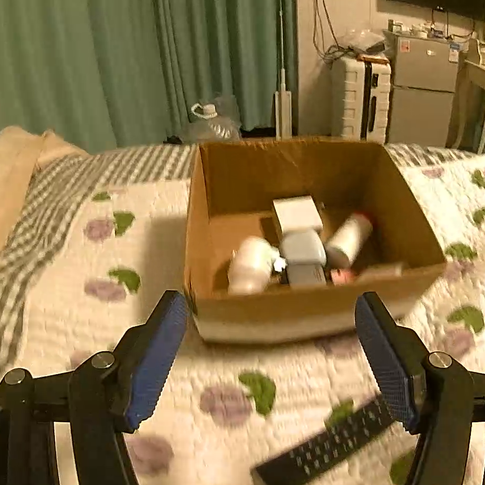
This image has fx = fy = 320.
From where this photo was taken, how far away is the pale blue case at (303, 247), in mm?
Approximately 350 millimeters

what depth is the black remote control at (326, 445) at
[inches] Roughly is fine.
Approximately 8 inches

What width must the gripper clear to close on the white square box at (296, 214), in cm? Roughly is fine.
Approximately 5 centimeters

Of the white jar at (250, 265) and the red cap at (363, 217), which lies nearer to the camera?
The white jar

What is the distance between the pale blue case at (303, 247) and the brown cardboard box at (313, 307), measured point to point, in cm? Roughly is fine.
Approximately 11 centimeters

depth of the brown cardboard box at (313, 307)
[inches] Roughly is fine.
Approximately 9 inches

